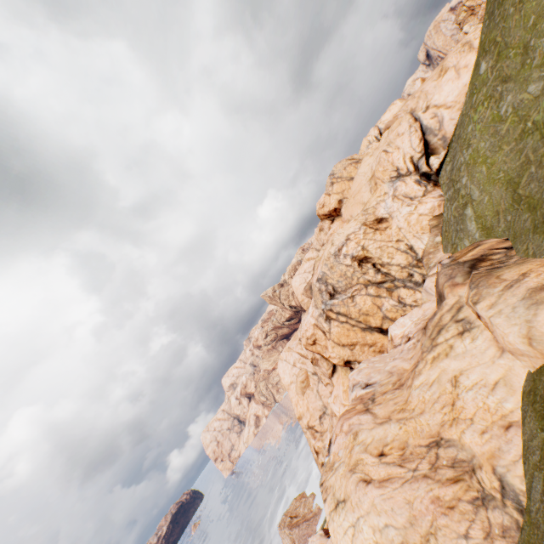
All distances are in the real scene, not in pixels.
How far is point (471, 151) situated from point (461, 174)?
1.80m

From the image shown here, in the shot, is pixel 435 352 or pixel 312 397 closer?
pixel 435 352

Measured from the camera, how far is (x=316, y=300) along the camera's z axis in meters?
40.9

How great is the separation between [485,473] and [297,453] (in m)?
76.1

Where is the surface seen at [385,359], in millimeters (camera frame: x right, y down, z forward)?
(10123, 7773, 24266)

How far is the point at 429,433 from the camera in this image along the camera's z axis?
1307cm

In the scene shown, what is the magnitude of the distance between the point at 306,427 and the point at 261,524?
28.1m

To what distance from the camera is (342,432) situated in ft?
57.0

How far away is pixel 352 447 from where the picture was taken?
15.2 meters

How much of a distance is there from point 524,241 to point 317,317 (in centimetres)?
2737

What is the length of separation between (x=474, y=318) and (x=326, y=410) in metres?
49.8

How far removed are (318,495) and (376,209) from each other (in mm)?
50918

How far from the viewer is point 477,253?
1780 cm

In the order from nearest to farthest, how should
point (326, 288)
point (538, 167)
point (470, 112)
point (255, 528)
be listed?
point (538, 167), point (470, 112), point (326, 288), point (255, 528)

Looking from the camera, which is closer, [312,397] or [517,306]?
[517,306]

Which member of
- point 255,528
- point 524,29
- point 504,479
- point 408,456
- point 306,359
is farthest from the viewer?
point 255,528

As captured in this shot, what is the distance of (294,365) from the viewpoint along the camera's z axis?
6294 cm

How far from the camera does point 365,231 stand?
3634 centimetres

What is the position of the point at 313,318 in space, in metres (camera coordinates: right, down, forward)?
(6.38, 7.16, 42.06)

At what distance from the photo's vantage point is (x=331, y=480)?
15.4 m

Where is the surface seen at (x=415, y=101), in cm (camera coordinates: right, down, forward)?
(1841, -2191, 3497)

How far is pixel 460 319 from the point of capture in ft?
52.1

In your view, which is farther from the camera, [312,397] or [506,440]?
[312,397]
